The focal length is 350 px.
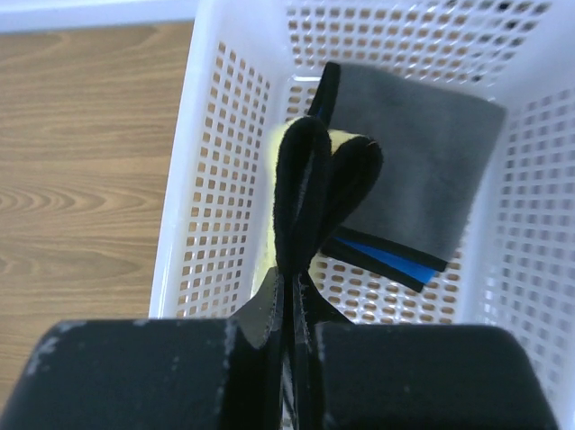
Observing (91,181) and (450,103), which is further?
(91,181)

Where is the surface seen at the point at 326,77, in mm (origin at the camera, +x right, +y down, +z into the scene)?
(33, -115, 286)

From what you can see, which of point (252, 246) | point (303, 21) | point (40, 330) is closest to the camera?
point (303, 21)

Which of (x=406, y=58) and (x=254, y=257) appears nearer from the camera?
(x=406, y=58)

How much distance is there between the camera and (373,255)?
30.0 centimetres

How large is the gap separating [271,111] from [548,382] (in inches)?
11.15

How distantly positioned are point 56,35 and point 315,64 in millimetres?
295

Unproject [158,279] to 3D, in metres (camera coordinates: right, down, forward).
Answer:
(-0.088, 0.043, 0.241)

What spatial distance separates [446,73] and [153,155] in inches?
11.47

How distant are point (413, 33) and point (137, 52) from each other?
0.278m

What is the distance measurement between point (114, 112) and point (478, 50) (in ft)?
1.146

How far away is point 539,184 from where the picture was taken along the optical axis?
0.240m

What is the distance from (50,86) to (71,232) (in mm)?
162

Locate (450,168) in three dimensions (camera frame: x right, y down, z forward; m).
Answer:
(0.136, -0.040, 0.290)

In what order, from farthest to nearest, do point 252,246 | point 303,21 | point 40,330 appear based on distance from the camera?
point 40,330 > point 252,246 > point 303,21

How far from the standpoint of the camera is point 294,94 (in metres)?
0.319

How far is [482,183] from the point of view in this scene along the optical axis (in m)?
0.299

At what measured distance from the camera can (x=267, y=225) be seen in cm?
34.0

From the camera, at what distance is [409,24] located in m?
0.246

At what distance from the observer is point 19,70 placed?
39.1cm

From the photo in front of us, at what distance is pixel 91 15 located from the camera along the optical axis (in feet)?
1.188

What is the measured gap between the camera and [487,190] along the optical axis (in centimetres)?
29.5
